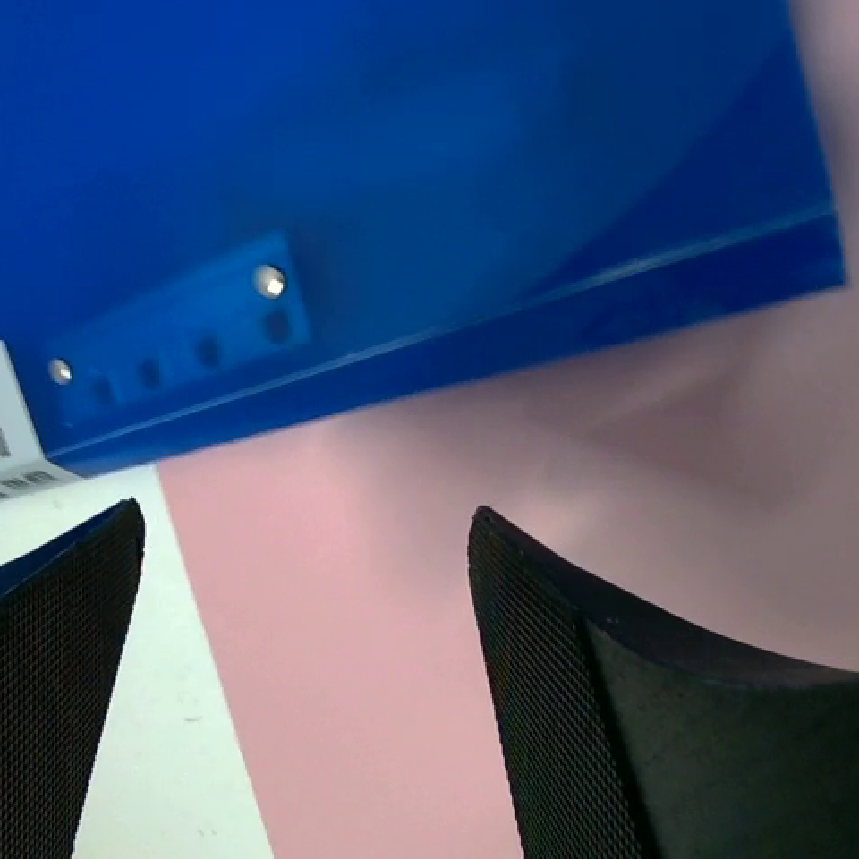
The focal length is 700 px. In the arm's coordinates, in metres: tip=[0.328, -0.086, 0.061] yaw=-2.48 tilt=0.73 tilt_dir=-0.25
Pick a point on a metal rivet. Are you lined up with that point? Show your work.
Metal rivet: pixel (269, 278)
Going straight down, the gripper lands at: (397, 449)
Gap right in the image ≈ -0.038 m
Gap up in the image ≈ 0.044 m
Image right, in the arm's axes = (cos(yaw), sin(yaw)) = (cos(-2.48), sin(-2.48)) = (-0.789, -0.614)
Image up, in the arm's axes = (-sin(yaw), cos(yaw)) = (0.614, -0.789)
Move = gap right × image right + gap up × image up = -0.038 × (-0.789, -0.614) + 0.044 × (0.614, -0.789) = (0.057, -0.011) m
New position = tip + move = (0.328, -0.086) + (0.057, -0.011) = (0.385, -0.097) m
Length of the move = √(0.057² + (-0.011)²) = 0.058 m
Lined up (within 0.02 m)? 0.058 ≥ 0.02, so no
